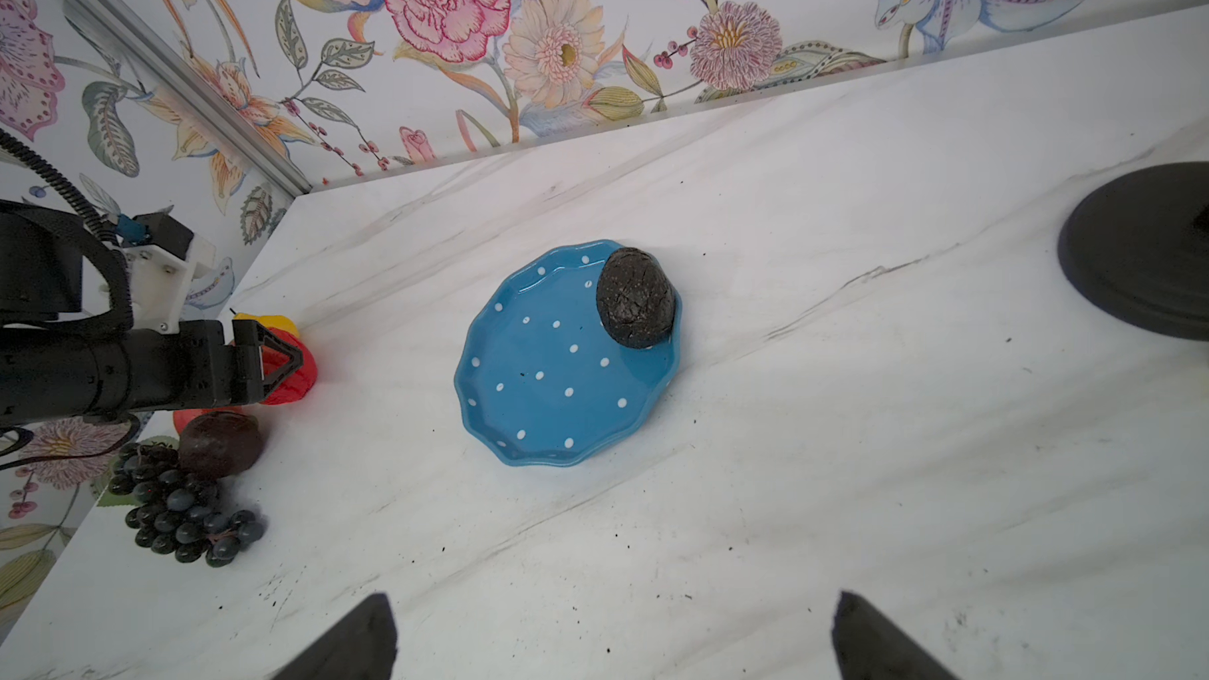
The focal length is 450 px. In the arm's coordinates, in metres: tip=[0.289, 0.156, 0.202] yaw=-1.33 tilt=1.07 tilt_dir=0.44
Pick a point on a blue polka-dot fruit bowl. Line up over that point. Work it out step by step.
Blue polka-dot fruit bowl: pixel (555, 365)
Going straight down, the gripper lands at: (731, 664)
Gap right in the picture: about -0.113 m
Gap up in the picture: about 0.197 m
Picture right, in the arm's axes = (cos(yaw), sin(yaw)) = (cos(-1.33), sin(-1.33)) = (0.238, -0.971)
Picture up, in the arm's axes = (-sin(yaw), cos(yaw)) = (0.971, 0.238)
Move = gap right * picture right + gap up * picture up = -0.113 * (0.238, -0.971) + 0.197 * (0.971, 0.238) = (0.164, 0.157) m
New position = tip + move = (0.289, 0.156) + (0.164, 0.157) = (0.453, 0.313) m
Distance to move = sqrt(0.164^2 + 0.157^2) = 0.227 m
Lined up before moving (within 0.02 m)? 0.227 >= 0.02, so no
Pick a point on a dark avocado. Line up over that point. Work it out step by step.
Dark avocado: pixel (635, 295)
Going straight down, the gripper lands at: (731, 664)
Gap right in the picture: about -0.028 m
Gap up in the picture: about 0.199 m
Picture right, in the arm's axes = (cos(yaw), sin(yaw)) = (cos(-1.33), sin(-1.33)) = (0.238, -0.971)
Picture up, in the arm's axes = (-sin(yaw), cos(yaw)) = (0.971, 0.238)
Move = gap right * picture right + gap up * picture up = -0.028 * (0.238, -0.971) + 0.199 * (0.971, 0.238) = (0.187, 0.075) m
New position = tip + move = (0.289, 0.156) + (0.187, 0.075) = (0.476, 0.231) m
Distance to move = sqrt(0.187^2 + 0.075^2) = 0.201 m
Lined up before moving (within 0.02 m)? 0.201 >= 0.02, so no
